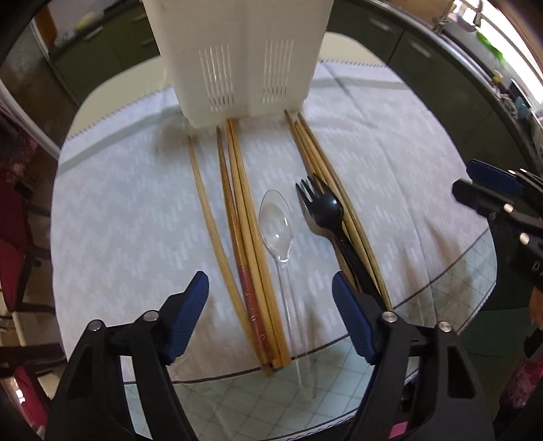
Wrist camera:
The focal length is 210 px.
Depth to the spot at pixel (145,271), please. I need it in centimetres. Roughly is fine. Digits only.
17

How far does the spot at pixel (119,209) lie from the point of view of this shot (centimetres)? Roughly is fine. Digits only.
18

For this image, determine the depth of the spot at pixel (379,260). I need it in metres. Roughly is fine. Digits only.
0.18

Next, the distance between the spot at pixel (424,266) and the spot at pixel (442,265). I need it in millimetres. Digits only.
35

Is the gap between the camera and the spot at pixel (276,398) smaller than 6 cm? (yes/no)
No.

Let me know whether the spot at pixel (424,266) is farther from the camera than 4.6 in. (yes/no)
Yes.

